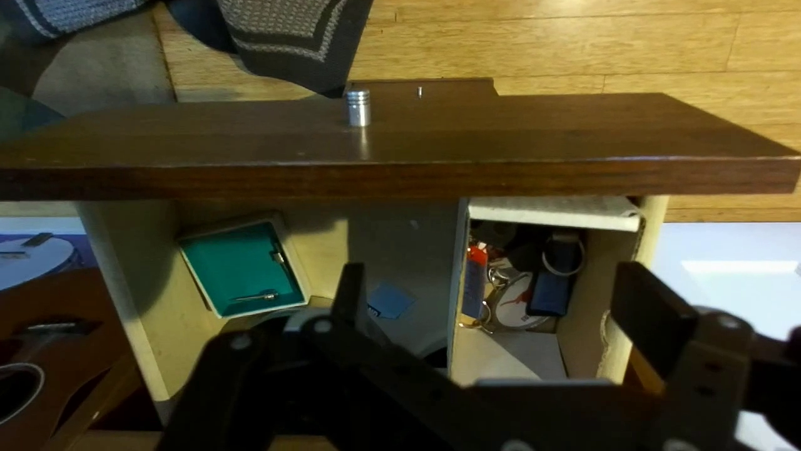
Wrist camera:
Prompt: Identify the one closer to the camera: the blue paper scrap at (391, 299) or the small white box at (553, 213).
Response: Pretty sure it's the small white box.

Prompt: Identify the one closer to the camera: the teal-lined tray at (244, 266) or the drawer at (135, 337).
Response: Pretty sure it's the drawer.

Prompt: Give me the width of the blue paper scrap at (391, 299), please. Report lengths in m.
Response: That'd be about 0.029 metres.

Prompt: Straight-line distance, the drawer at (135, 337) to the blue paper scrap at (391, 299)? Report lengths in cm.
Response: I get 16.8 centimetres.

